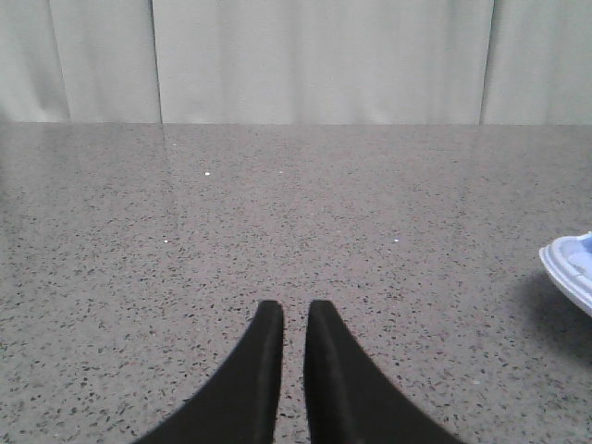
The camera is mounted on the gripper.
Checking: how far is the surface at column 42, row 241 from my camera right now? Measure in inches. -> 12.7 in
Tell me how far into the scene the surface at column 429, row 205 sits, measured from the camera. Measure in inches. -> 15.2 in
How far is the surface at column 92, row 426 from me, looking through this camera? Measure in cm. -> 18.8 cm
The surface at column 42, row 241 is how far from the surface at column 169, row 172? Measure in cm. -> 14.7 cm
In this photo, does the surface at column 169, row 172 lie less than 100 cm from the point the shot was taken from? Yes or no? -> yes
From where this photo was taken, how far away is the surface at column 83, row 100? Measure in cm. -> 58.8 cm
